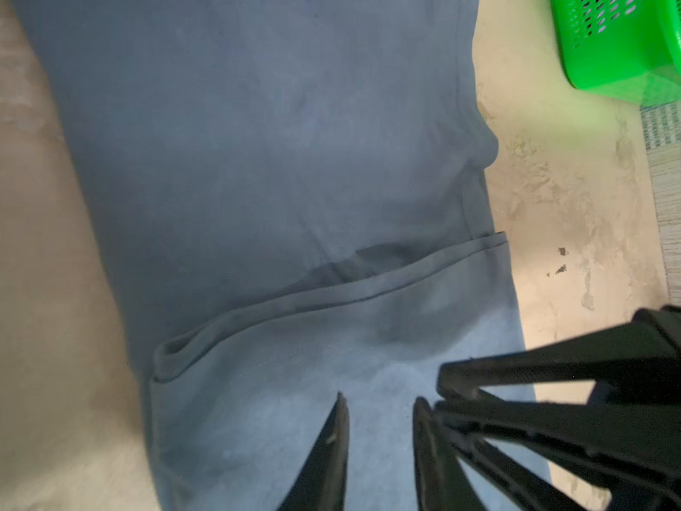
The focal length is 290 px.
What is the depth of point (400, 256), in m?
0.174
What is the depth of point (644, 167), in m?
0.485
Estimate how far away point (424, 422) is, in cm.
7.9
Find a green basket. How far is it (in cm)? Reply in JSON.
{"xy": [645, 52], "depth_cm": 27.1}
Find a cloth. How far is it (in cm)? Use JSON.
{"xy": [281, 141], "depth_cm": 14.3}
